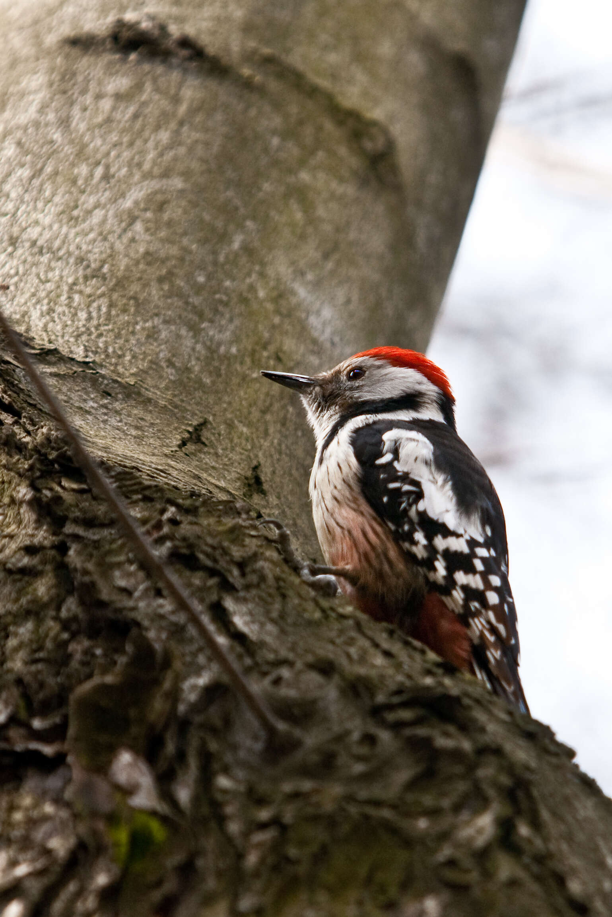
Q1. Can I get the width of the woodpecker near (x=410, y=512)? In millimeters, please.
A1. about 76 mm

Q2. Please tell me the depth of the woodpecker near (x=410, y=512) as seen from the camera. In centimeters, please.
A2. about 51.8 cm

